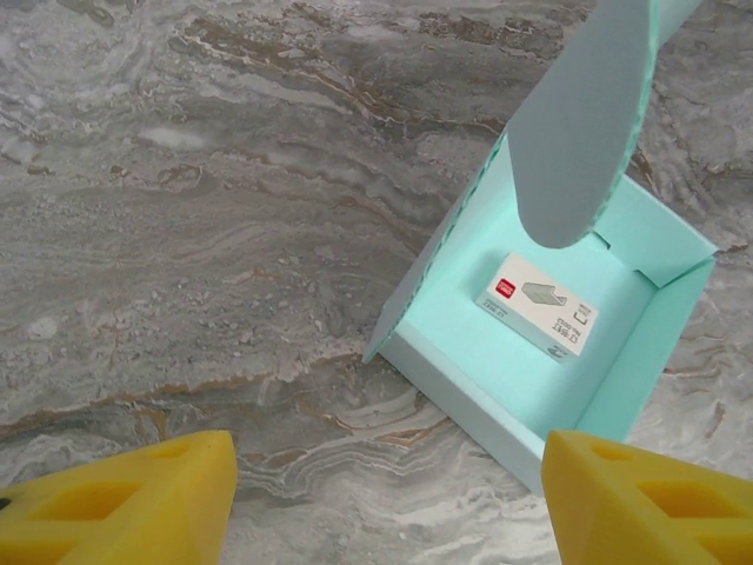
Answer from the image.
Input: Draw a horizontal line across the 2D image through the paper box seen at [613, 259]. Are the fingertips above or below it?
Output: below
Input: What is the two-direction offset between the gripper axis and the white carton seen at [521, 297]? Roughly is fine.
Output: right 7 cm, then down 3 cm
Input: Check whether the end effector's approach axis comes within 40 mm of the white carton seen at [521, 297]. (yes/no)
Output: no
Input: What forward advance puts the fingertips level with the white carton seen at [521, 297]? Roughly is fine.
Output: about 13 cm
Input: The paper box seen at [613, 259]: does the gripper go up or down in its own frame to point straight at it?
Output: down
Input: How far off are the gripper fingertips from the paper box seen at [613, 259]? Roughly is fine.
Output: about 23 cm
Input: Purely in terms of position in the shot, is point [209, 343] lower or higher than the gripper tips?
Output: higher
